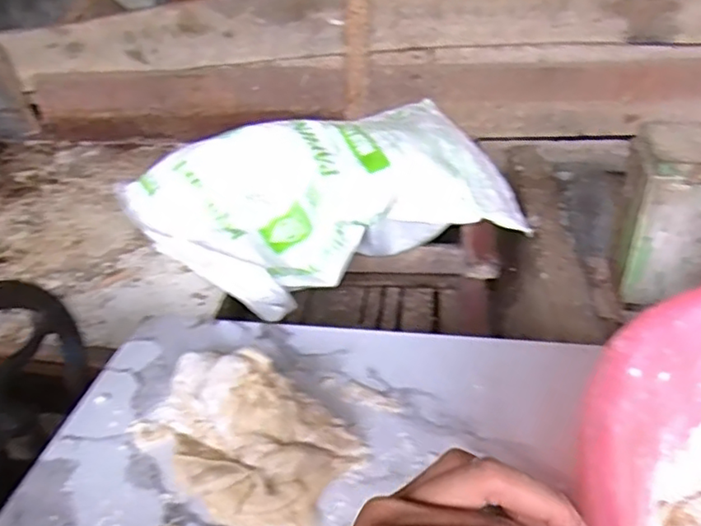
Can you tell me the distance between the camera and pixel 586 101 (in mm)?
1565

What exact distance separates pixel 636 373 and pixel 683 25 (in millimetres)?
1367

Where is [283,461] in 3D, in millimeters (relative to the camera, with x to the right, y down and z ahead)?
(-50, 149, 471)

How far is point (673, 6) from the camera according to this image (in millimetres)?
1448

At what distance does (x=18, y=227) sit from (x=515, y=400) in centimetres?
112.8

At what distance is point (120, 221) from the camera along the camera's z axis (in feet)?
4.190

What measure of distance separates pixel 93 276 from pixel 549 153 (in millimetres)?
1111

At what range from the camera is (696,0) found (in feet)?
4.722

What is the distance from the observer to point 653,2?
1444 millimetres

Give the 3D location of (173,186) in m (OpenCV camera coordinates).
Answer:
(-0.321, -0.139, 1.135)

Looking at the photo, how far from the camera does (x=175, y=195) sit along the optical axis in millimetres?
1128

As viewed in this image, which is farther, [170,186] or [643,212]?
[170,186]

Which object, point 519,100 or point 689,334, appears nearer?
point 689,334

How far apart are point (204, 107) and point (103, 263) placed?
24.55 inches

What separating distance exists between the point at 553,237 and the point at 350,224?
0.400 meters

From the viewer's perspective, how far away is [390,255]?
1.173m

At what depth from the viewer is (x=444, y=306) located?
1306mm

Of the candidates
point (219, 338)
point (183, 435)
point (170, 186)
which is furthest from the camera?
point (170, 186)

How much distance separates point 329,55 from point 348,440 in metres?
1.231

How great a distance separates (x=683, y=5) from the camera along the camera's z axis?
144.6 cm

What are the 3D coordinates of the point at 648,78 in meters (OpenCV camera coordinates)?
(0.732, -0.453, 1.528)

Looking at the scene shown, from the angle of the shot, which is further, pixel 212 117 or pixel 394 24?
pixel 212 117

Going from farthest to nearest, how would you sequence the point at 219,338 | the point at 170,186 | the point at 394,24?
the point at 394,24 → the point at 170,186 → the point at 219,338
